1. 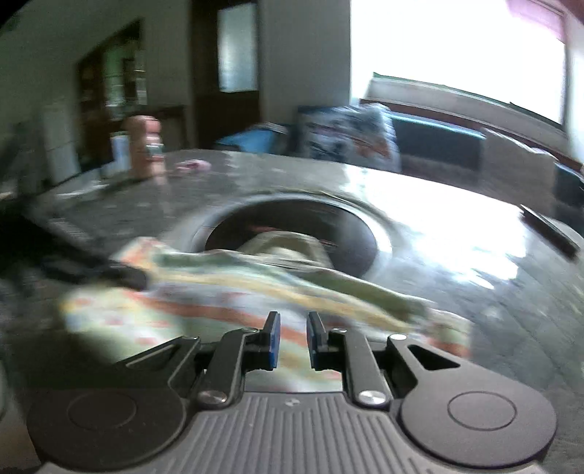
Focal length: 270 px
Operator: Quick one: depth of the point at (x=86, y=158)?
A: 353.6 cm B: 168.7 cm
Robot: A: 353.6 cm
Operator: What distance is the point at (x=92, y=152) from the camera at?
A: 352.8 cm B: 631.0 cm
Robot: A: 352.8 cm
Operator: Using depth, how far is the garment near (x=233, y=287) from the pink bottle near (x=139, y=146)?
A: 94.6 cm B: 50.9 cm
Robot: B: 50.9 cm
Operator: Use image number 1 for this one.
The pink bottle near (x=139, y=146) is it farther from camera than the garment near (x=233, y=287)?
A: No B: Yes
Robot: B: Yes
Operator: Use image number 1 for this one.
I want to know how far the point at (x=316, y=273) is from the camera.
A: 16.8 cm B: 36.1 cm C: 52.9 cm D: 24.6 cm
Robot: D: 24.6 cm
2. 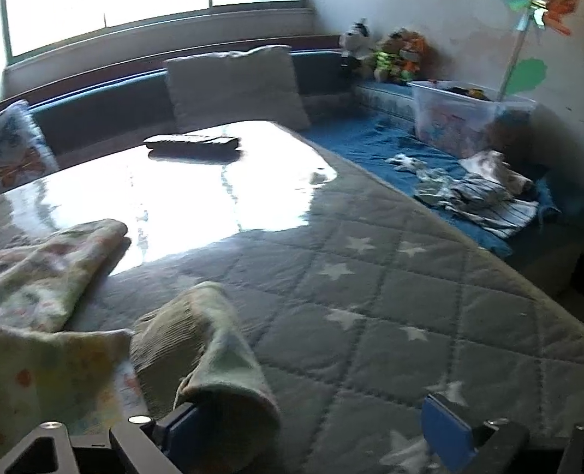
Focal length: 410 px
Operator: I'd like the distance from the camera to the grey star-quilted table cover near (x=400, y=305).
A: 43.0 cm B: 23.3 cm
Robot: B: 23.3 cm
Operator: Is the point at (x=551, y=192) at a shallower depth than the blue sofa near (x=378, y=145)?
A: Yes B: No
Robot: A: Yes
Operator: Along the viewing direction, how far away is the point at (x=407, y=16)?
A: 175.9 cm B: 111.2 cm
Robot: A: 175.9 cm
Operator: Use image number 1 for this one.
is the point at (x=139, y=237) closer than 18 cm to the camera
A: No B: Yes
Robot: A: No
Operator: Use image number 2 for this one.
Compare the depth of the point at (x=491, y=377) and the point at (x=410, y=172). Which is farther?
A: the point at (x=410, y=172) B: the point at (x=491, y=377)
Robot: A: the point at (x=410, y=172)
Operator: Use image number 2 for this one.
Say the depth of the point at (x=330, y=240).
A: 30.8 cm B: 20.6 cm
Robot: A: 30.8 cm
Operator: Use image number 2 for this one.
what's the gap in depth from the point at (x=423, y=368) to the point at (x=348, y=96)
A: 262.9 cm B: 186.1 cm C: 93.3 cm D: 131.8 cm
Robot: B: 186.1 cm
